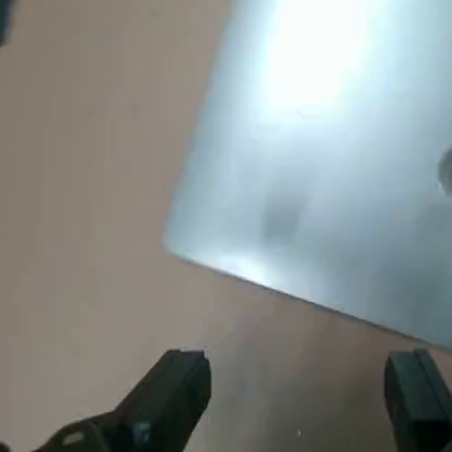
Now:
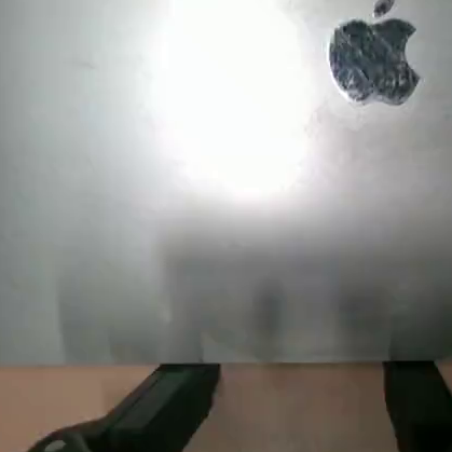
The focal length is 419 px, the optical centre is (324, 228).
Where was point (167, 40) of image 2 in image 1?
out of view
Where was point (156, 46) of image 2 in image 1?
out of view
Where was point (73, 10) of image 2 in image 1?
out of view
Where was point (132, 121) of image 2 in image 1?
out of view
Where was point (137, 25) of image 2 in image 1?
out of view
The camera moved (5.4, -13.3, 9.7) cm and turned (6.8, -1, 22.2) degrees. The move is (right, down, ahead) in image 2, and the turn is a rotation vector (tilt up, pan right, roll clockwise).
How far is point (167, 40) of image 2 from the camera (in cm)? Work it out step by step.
Match in image 1: out of view, so can't triangulate
Depth by eye ≈ 11.3 cm
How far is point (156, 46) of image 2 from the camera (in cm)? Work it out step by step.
Match in image 1: out of view, so can't triangulate
Depth by eye ≈ 11.3 cm
